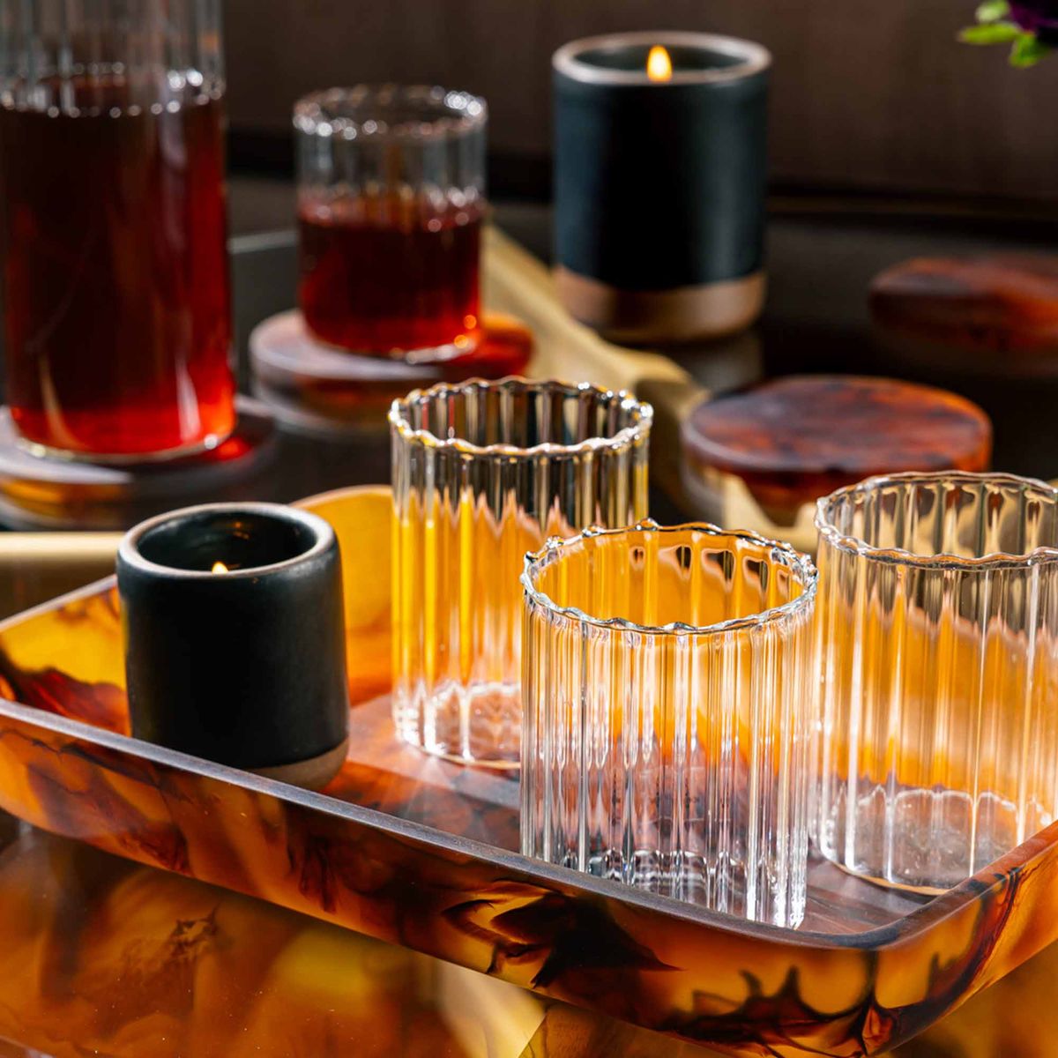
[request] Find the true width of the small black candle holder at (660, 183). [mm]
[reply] The real width of the small black candle holder at (660, 183) is roughly 82mm.
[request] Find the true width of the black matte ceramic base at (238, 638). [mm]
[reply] The real width of the black matte ceramic base at (238, 638) is roughly 60mm.
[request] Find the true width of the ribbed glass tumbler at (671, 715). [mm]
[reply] The real width of the ribbed glass tumbler at (671, 715) is roughly 71mm.
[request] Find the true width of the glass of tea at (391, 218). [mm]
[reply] The real width of the glass of tea at (391, 218) is roughly 70mm.
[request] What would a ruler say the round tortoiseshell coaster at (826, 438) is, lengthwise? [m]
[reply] In the real world, the longest dimension of the round tortoiseshell coaster at (826, 438) is about 0.108m.
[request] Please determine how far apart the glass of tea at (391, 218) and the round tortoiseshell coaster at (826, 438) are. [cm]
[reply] The straight-line distance between the glass of tea at (391, 218) and the round tortoiseshell coaster at (826, 438) is 18.7cm.
